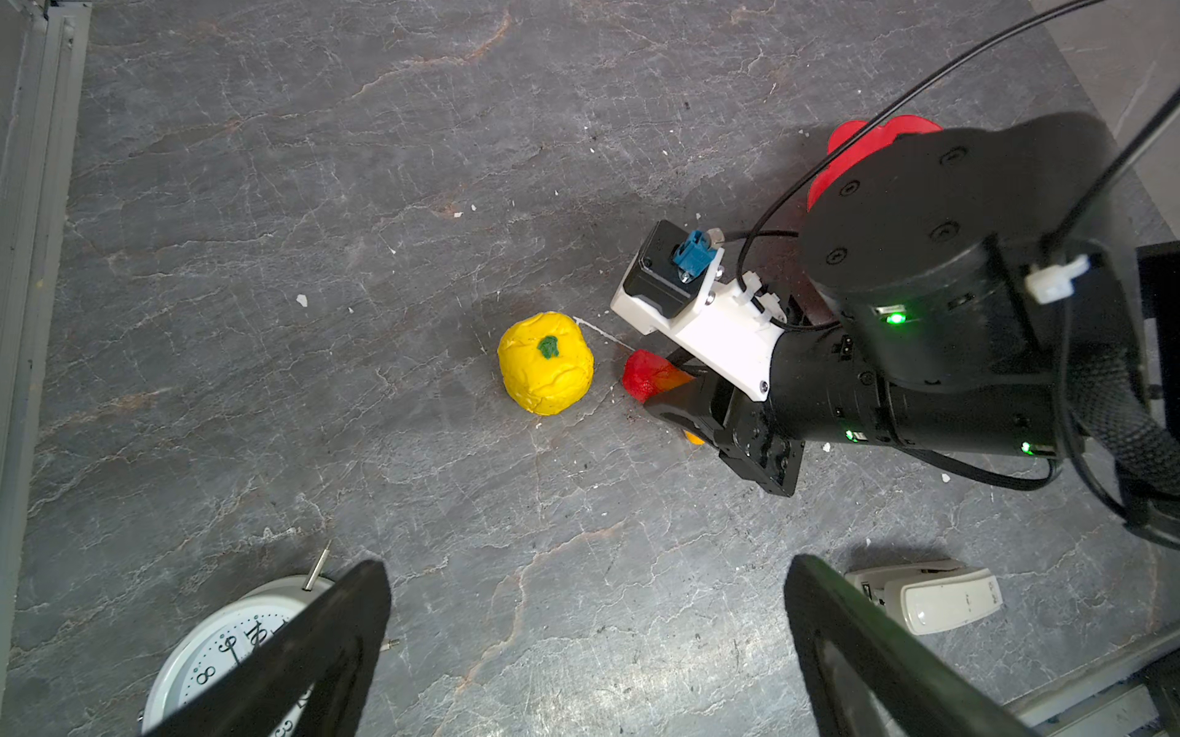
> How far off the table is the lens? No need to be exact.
31 cm
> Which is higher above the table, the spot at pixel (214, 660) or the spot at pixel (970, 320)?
the spot at pixel (970, 320)
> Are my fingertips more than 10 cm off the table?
yes
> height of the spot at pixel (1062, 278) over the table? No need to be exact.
23 cm
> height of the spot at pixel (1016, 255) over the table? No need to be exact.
23 cm
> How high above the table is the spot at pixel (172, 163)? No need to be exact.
0 cm
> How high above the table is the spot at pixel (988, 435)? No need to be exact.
18 cm
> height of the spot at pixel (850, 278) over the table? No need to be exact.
20 cm
